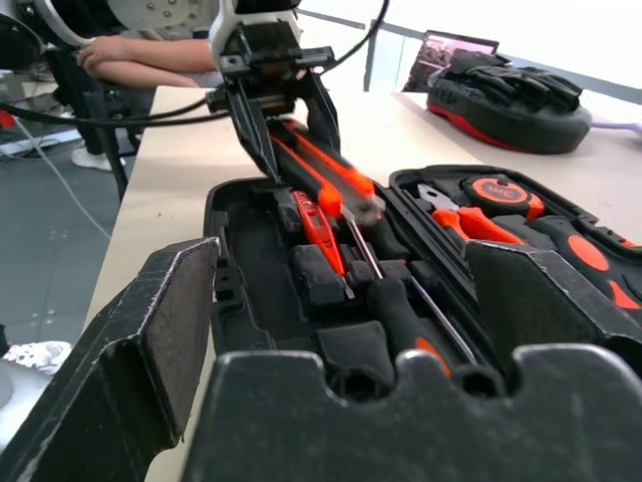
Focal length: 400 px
Q: distance between the spot at x=226, y=34 and the spot at x=243, y=384? (Unit: mm) Answer in a sentence.
Answer: That's roughly 244 millimetres.
What's the distance to the spot at x=53, y=356 from the camera position? (Unit: mm) Tell me briefly.
Answer: Roughly 1010 millimetres from the viewpoint.
Give me the depth of the spot at x=154, y=139. (Unit: mm) Tell me briefly.
Answer: Looks like 446 millimetres.
Is the spot at x=244, y=75 nearer to the camera than the spot at x=243, y=384, or the other way round? Answer in a sentence.
Answer: That would be the spot at x=243, y=384.
Range to the spot at x=226, y=34? (Unit: mm) Tell me briefly.
Answer: Approximately 241 millimetres.
The spot at x=272, y=86 is how far from the spot at x=154, y=139? (Unit: mm) Answer in a sentence.
Answer: It comes to 246 millimetres.
